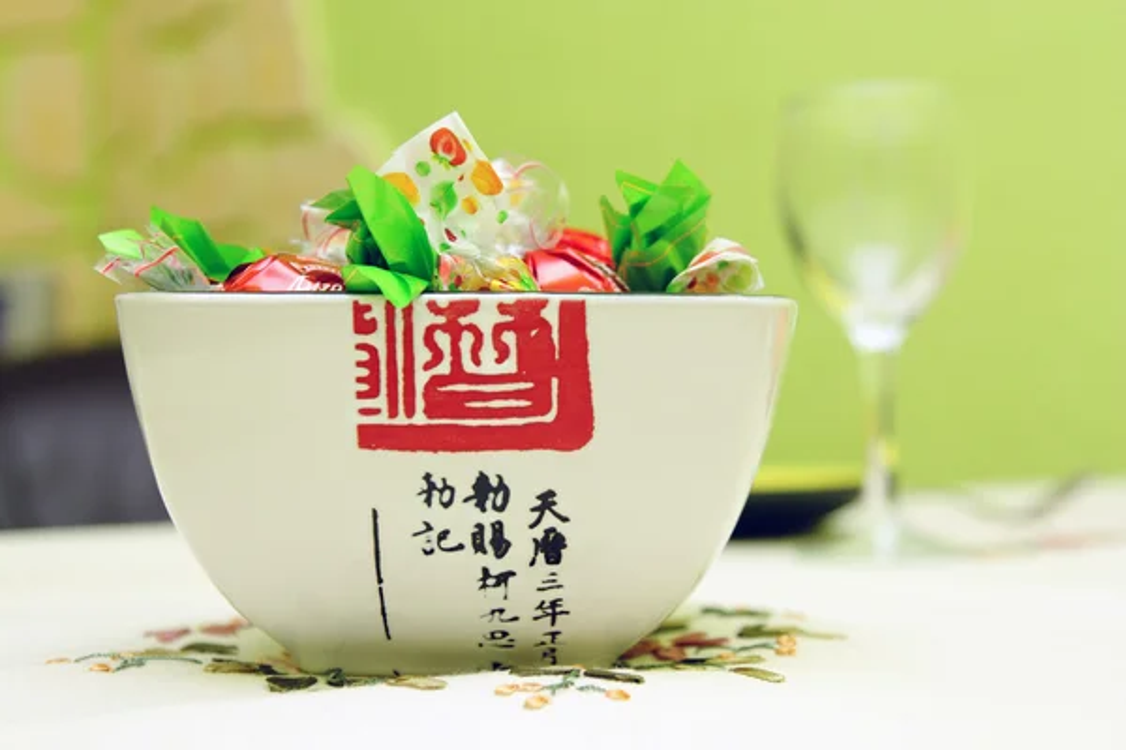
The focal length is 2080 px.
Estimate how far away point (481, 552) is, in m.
0.394
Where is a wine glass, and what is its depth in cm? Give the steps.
Position in the image: (873, 239)
Edges: (869, 81), (884, 557)
Span in the image = √((884 − 869)² + (557 − 81)²) = 476 px
True span ≈ 15.4 cm
Depth = focal length × true span ÷ span in the image = 2080 × 15.4 ÷ 476 = 67.3 cm
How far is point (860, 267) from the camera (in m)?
0.673
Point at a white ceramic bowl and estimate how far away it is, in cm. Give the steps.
Position in the image: (456, 462)
Edges: (152, 462), (755, 462)
Span in the image = 755 − 152 = 603 px
True span ≈ 11.4 cm
Depth = focal length × true span ÷ span in the image = 2080 × 11.4 ÷ 603 = 39.3 cm
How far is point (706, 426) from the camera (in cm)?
39.9
